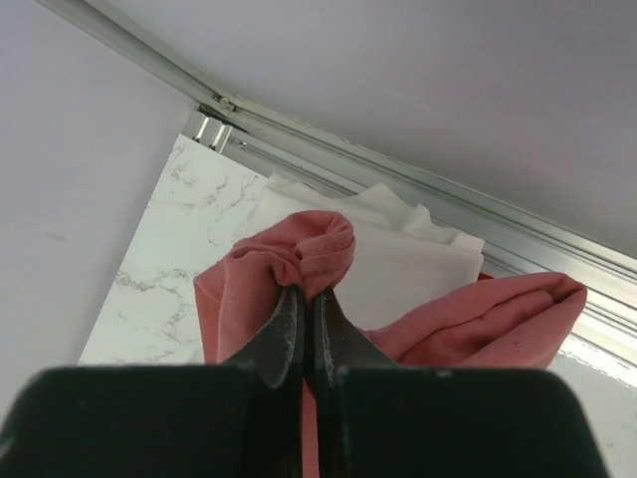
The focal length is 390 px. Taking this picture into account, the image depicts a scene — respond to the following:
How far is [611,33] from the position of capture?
3.89 inches

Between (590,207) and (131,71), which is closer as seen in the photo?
(590,207)

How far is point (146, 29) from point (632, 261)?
439mm

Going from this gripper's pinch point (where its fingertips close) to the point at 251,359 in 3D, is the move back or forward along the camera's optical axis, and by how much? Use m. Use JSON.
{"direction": "back", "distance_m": 0.069}

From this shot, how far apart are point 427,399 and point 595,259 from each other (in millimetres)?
341

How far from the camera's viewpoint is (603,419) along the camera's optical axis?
0.893 feet

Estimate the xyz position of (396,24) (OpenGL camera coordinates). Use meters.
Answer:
(0.029, 0.078, -0.140)

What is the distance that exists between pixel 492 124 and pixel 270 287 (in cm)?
13.2

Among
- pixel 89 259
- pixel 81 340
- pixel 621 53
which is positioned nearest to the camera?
pixel 621 53

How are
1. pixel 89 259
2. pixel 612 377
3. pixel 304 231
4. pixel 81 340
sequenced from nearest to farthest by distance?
pixel 304 231 < pixel 612 377 < pixel 89 259 < pixel 81 340

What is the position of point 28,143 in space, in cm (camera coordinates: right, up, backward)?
(-26.7, 8.9, -35.6)

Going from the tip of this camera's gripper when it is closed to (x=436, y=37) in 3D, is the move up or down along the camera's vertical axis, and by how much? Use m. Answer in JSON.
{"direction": "up", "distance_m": 0.092}

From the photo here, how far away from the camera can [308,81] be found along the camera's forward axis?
0.882 ft

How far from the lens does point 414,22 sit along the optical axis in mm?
134

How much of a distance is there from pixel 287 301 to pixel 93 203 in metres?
0.40

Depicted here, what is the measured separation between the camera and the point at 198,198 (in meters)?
0.45

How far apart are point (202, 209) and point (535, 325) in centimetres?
34.8

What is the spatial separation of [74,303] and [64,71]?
0.879 feet

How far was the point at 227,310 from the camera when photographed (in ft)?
0.52

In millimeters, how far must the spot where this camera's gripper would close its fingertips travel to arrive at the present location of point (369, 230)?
172

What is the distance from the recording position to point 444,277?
0.29 metres

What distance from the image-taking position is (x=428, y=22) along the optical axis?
0.13 metres

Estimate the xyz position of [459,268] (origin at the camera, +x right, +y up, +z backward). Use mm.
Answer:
(105, -21, -284)

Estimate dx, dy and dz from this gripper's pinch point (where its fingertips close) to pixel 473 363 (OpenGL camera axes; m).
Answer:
(0.092, -0.051, -0.074)

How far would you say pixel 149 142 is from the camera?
1.502ft

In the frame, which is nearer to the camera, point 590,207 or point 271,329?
point 271,329

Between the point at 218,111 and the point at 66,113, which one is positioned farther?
the point at 218,111
